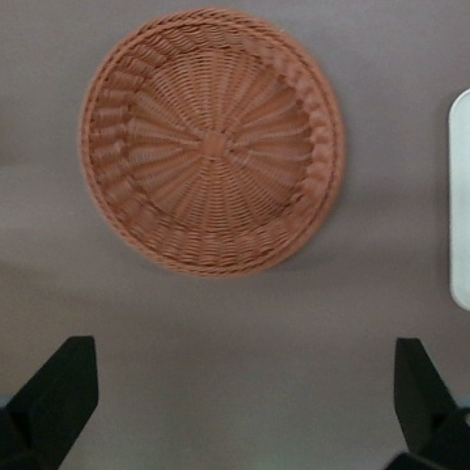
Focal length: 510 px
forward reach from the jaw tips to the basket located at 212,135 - 43.8 centimetres.
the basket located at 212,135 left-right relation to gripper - Left.
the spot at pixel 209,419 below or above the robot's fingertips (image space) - Below.
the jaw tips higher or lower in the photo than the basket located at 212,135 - Lower.
